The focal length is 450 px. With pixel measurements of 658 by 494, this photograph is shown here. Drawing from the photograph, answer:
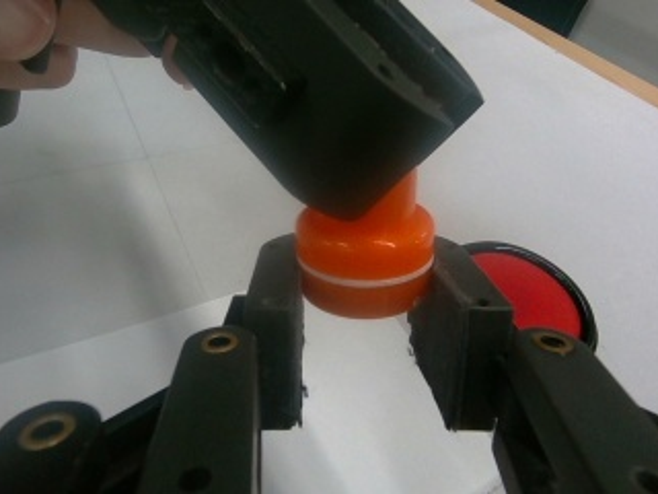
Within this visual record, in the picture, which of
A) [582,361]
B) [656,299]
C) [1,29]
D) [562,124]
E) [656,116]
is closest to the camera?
[582,361]

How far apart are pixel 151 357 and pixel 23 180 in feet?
0.401

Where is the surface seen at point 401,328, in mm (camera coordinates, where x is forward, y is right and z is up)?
(184, 30, -33)

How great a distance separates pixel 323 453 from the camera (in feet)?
0.480

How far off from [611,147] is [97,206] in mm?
322

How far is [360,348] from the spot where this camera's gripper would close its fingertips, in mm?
71

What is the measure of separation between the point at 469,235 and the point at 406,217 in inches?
6.18

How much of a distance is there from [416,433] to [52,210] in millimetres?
183

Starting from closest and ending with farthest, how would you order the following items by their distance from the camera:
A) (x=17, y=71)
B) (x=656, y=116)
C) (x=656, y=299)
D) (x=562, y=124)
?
(x=17, y=71), (x=656, y=299), (x=562, y=124), (x=656, y=116)

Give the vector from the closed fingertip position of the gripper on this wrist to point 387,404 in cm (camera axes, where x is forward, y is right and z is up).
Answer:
(4.8, 1.5, -5.0)

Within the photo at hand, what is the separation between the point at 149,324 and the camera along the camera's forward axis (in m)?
0.169

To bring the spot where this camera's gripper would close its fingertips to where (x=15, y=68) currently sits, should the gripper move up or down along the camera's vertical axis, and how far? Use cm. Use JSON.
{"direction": "up", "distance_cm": 5.5}

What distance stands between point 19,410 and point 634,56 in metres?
1.882

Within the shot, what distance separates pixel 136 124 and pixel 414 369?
20.3 centimetres

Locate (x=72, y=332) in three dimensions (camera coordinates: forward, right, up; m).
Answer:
(0.163, -0.095, -0.032)

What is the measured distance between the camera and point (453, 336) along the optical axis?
75 mm

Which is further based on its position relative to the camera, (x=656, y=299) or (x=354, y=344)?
(x=656, y=299)

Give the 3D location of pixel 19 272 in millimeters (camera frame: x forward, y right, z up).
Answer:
(177, -125, -10)

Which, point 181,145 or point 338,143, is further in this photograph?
point 181,145

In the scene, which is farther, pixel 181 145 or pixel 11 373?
pixel 181 145

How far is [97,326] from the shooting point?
16.6 centimetres

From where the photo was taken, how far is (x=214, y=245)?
201 millimetres

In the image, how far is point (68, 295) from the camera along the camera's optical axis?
0.568 feet

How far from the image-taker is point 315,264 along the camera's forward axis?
8.1 cm

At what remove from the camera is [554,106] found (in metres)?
0.340

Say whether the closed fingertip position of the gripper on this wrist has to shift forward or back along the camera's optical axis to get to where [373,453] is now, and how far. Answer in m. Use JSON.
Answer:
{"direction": "forward", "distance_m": 0.036}

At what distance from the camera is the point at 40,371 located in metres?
0.151
